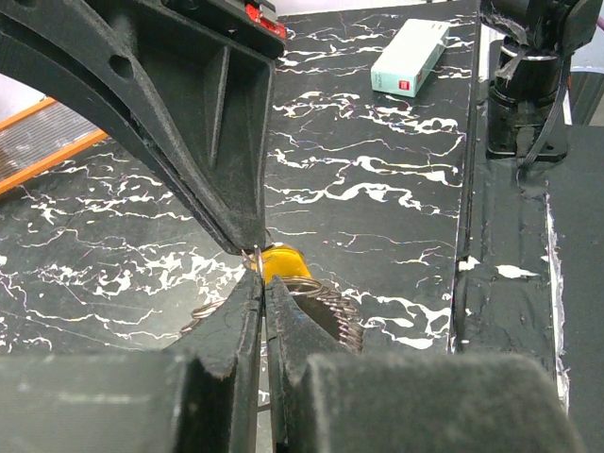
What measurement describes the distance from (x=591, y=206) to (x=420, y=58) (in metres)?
0.247

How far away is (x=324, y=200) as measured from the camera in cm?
43.4

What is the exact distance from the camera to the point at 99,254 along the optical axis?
44.5 centimetres

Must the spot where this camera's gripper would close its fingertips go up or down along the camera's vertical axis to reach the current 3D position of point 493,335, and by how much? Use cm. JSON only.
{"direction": "down", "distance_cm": 6.5}

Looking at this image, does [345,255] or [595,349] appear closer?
[595,349]

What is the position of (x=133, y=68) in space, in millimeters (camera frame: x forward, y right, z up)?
(130, -55, 52)

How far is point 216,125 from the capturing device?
0.506ft

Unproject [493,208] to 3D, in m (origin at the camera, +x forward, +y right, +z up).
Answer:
(0.395, 0.177, 0.017)

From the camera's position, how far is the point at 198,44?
0.153 meters

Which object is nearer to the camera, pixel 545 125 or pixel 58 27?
pixel 58 27

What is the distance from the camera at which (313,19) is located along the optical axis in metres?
0.668

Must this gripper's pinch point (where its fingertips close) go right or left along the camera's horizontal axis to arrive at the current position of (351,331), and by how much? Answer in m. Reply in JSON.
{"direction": "right", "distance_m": 0.037}

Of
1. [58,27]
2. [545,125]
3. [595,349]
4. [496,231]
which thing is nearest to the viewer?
[58,27]

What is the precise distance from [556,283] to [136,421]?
0.377 m

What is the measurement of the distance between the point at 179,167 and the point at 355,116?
392mm

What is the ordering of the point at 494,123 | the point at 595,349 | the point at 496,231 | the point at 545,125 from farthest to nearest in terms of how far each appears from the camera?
the point at 494,123 → the point at 545,125 → the point at 496,231 → the point at 595,349

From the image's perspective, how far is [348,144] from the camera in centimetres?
47.7

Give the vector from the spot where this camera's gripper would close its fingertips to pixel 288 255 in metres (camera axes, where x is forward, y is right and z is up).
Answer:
(0.021, 0.009, 0.007)

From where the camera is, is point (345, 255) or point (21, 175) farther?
point (21, 175)

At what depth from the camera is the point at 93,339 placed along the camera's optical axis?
1.248 feet

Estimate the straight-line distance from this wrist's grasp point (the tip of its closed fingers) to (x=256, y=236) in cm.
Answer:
1.8

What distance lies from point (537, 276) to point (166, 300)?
330 millimetres

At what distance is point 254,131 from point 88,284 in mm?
346

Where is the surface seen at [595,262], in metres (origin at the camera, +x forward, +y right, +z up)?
(0.342, 0.233, -0.029)

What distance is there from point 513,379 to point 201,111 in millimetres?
147

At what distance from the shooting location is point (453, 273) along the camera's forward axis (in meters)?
0.359

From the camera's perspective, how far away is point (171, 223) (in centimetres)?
45.5
